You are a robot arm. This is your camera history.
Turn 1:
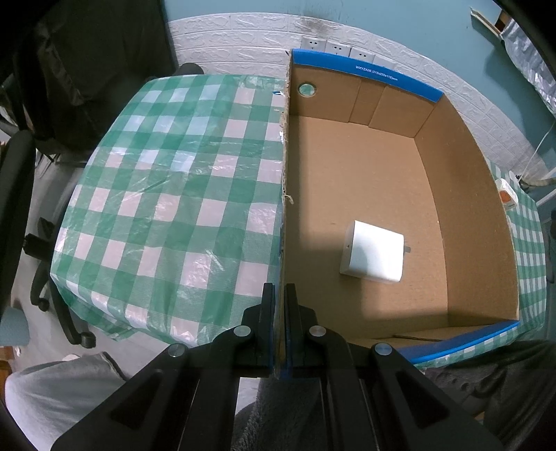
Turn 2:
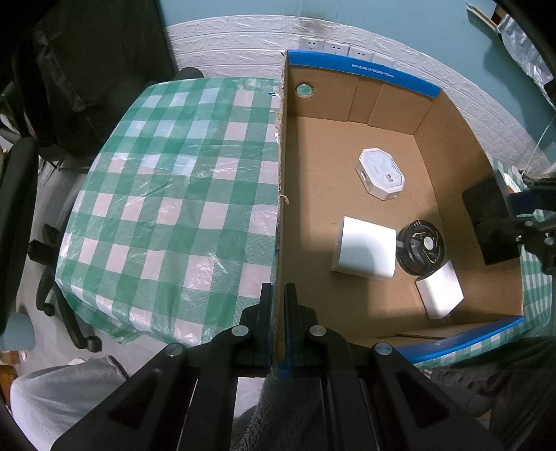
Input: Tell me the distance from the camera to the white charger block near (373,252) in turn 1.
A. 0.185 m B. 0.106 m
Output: A.
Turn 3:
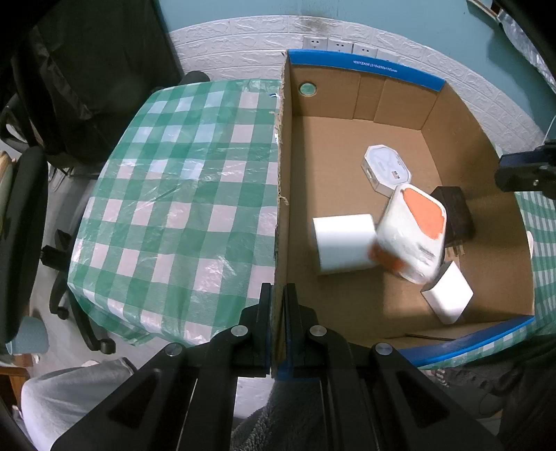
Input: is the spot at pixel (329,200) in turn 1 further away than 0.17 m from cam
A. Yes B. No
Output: A.
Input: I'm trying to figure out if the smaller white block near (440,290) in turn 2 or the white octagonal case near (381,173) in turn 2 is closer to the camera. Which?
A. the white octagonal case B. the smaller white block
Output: B.
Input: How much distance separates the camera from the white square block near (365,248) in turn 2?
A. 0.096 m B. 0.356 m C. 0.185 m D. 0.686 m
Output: C.
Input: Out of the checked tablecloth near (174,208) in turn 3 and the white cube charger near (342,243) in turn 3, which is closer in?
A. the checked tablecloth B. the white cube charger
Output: B.
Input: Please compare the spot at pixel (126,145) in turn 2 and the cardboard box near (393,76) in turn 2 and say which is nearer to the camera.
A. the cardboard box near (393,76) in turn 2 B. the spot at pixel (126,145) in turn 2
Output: A.
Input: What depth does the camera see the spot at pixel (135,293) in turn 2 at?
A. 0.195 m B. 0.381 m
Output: A.
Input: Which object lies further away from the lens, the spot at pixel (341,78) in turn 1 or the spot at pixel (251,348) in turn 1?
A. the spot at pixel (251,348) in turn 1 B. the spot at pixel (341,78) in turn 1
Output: B.
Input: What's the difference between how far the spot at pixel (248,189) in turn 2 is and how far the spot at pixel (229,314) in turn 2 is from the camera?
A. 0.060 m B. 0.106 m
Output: A.
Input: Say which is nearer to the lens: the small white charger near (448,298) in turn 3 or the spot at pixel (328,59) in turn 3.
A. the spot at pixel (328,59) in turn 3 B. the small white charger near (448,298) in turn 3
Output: B.
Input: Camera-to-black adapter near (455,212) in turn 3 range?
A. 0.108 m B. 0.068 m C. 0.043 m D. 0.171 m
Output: D.
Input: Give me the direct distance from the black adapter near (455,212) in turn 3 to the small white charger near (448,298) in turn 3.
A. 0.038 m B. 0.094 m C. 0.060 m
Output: B.
